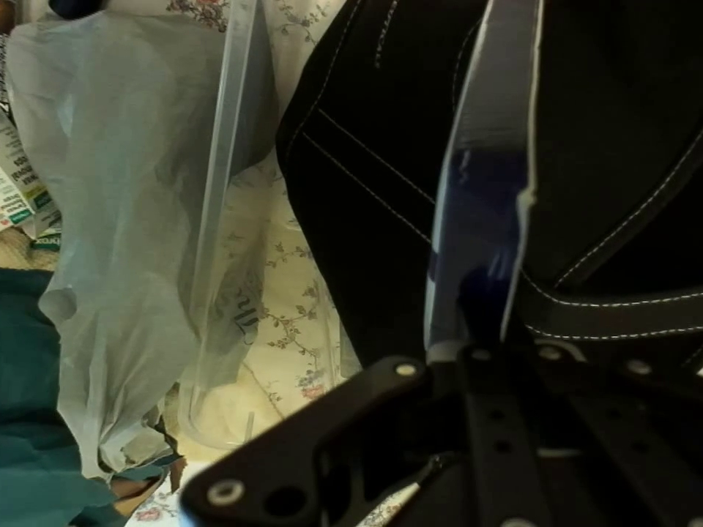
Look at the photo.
Work out how much farther the spot at <194, 270> lies from the camera than the spot at <663, 373> does.
(A) 32.8 cm (B) 18.9 cm
Answer:
B
Along the viewing direction, how far away is the spot at <279, 227>?
(A) 208.8 cm (B) 111.4 cm (C) 59.4 cm (D) 391.3 cm
Answer:
C
Measure how far the spot at <11, 167> and the spot at <410, 380> are from each other.
(A) 18.3 cm (B) 46.8 cm (C) 29.2 cm (D) 11.4 cm
Answer:
B
What is the Euclidean distance between the spot at <279, 227> and the spot at <663, 373>?
(A) 83.7 cm (B) 50.7 cm (C) 18.6 cm (D) 30.7 cm
Answer:
B
which one closer to camera, the spot at <617, 419> or the spot at <11, 167>?
(A) the spot at <11, 167> (B) the spot at <617, 419>
Answer:
B
Between the spot at <536, 460> and the spot at <410, 380>, which is further from where the shot was taken?
(A) the spot at <410, 380> (B) the spot at <536, 460>
Answer:
A
